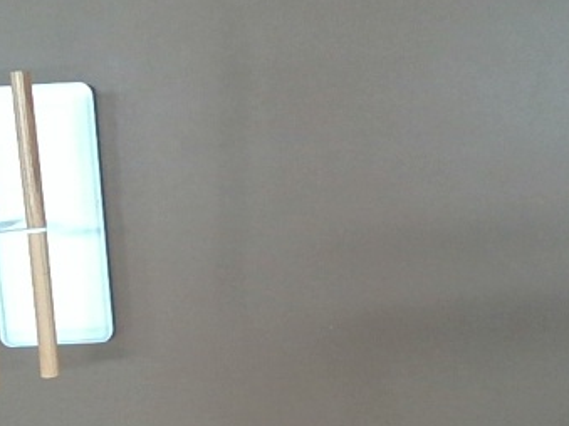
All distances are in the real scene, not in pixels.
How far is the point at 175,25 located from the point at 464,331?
0.395 metres

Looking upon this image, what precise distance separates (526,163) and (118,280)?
15.75 inches

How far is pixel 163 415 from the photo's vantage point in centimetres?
61.7

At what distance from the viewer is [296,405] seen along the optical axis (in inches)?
24.52

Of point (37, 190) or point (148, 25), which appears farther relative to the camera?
point (148, 25)

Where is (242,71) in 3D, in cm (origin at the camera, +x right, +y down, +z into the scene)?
(-3.9, -12.9, 60.4)

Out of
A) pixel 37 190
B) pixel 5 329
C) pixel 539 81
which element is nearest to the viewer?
pixel 37 190

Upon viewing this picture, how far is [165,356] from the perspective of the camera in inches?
24.16

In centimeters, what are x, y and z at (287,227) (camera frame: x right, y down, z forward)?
(0.3, 1.4, 61.3)

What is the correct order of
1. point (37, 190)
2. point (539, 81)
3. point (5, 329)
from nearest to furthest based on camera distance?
point (37, 190) < point (5, 329) < point (539, 81)

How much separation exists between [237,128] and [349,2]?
15.3cm

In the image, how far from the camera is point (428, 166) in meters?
0.617

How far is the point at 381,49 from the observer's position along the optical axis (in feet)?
2.000

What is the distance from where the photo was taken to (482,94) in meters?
0.617

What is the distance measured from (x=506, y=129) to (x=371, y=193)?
5.47 inches

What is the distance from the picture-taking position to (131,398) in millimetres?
614

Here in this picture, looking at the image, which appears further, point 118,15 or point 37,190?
point 118,15

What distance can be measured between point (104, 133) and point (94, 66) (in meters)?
0.061

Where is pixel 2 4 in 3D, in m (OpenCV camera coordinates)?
(-0.255, -0.188, 0.590)

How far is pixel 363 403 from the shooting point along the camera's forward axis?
2.054 ft

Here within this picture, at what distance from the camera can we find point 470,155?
619 millimetres

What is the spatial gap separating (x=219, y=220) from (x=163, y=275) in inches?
2.92

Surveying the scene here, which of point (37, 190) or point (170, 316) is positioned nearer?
point (37, 190)
